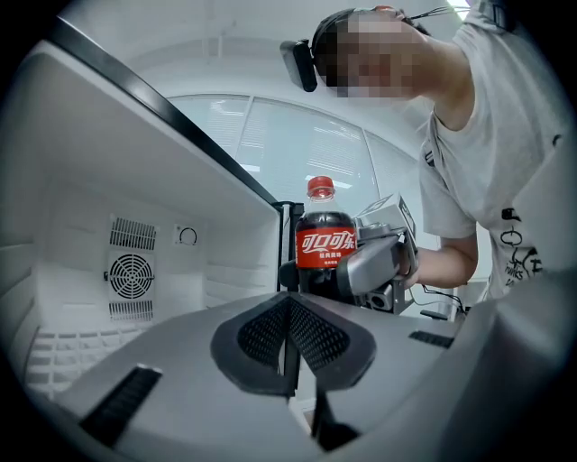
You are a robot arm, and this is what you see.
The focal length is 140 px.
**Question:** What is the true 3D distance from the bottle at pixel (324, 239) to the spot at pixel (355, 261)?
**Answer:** About 1.2 in.

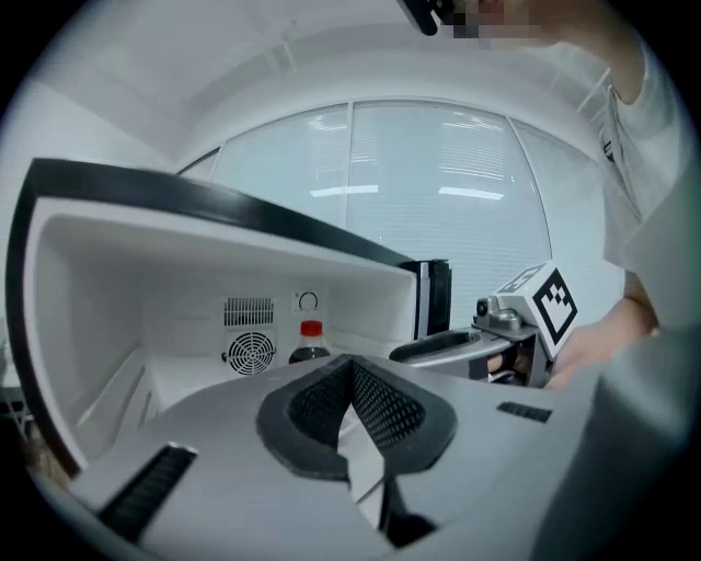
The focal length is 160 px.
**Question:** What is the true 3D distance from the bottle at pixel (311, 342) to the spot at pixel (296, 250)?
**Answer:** About 5.7 in.

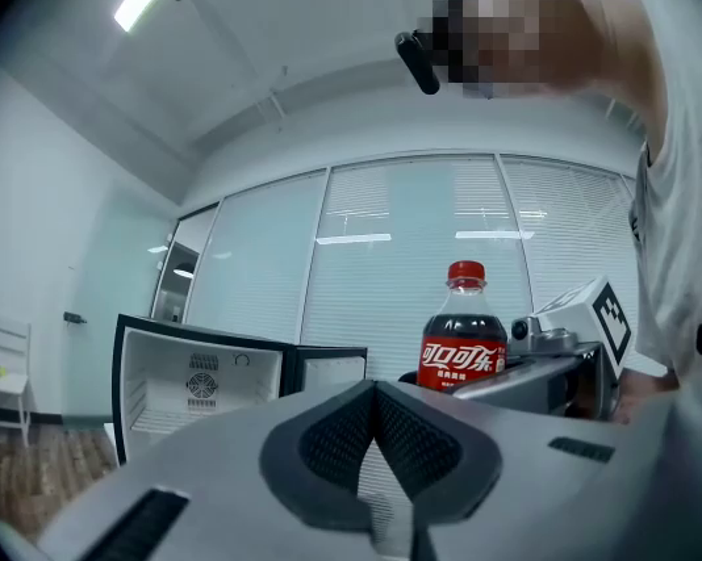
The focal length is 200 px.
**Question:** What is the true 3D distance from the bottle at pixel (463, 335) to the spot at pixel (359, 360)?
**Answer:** About 27.8 in.

